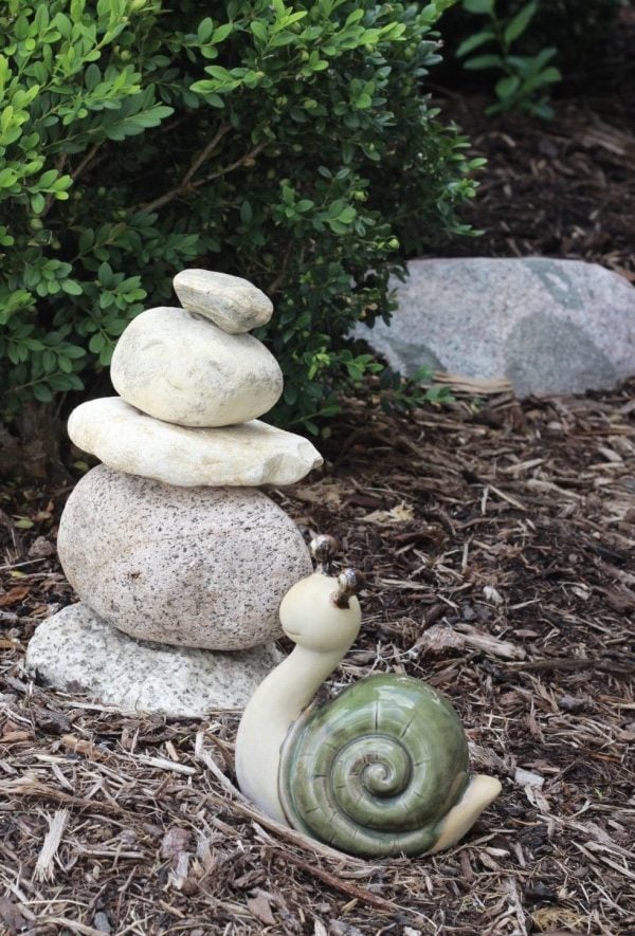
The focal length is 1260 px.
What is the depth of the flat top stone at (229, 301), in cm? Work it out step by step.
Endpoints: (177, 274), (267, 324)
Physical span ≈ 27.5 cm
Apparent span = √((267 - 177)² + (324 - 274)²) = 103 px
Depth = focal length × physical span / apparent span = 1260 × 27.5 / 103 = 336.4 cm
